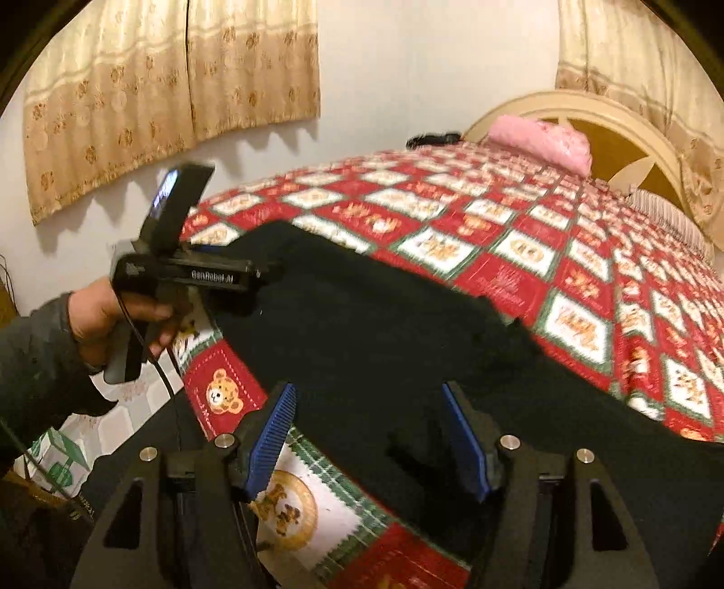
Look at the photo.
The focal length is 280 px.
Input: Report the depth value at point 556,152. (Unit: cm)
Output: 93.2
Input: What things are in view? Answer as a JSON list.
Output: ["bed", "patchwork bedspread", "black cloth", "pink pillow", "headboard", "curtains", "hand", "hand-held gripper", "gripper jaws"]
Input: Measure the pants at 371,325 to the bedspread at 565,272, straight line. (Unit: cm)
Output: 27.4
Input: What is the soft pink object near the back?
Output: A pillow
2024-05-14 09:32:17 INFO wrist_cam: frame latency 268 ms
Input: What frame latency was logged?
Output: The logged frame latency was 268 ms.
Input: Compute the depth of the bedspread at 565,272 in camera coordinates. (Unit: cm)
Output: 28.8
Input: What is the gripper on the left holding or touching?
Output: Black cloth
